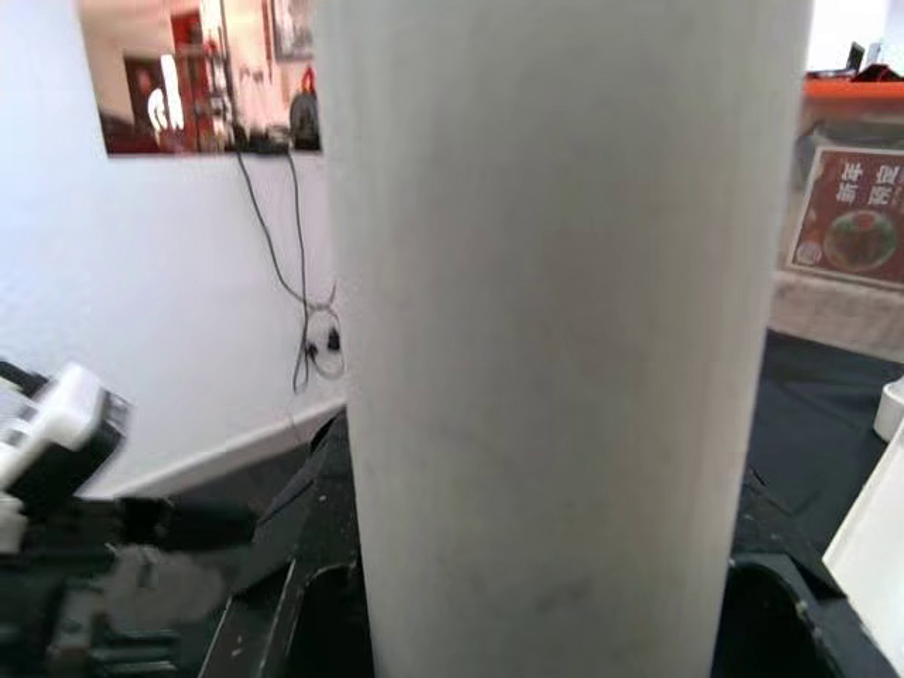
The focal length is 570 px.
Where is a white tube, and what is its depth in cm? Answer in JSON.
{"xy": [560, 173], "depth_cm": 4.4}
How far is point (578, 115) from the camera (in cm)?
4.3
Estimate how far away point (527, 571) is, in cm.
5.2
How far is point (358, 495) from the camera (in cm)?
5.8
